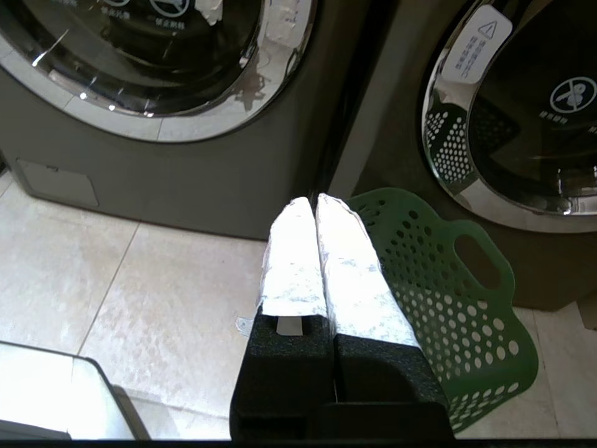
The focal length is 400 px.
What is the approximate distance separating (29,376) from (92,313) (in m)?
0.322

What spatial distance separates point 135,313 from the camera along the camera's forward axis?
842 mm

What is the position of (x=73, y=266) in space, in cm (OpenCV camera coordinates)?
(-50.8, 9.5, 87.2)

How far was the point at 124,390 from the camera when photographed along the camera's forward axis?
29.66 inches

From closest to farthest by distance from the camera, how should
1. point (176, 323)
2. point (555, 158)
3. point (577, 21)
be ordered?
point (577, 21) < point (555, 158) < point (176, 323)

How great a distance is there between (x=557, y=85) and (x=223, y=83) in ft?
1.581

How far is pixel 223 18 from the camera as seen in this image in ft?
1.829

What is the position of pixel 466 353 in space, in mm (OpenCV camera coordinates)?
(310, 241, 765)

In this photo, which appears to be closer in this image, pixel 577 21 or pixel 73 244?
pixel 577 21

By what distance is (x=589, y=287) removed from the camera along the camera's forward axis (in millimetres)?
959

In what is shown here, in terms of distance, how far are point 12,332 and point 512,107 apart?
0.979 m

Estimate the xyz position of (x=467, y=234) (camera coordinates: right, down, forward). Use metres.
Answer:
(0.281, 0.018, 0.688)

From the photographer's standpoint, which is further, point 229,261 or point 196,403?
point 229,261

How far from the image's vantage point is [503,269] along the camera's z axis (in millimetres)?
647

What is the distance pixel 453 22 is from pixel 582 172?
36.5 cm

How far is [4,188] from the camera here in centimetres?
94.4

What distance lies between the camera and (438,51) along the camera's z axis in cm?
54.8

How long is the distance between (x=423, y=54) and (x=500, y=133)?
0.184 metres

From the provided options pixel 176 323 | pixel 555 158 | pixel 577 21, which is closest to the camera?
pixel 577 21

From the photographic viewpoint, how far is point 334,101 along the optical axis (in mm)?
689

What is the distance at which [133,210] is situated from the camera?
92.5cm

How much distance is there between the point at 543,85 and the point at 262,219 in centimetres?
59.0
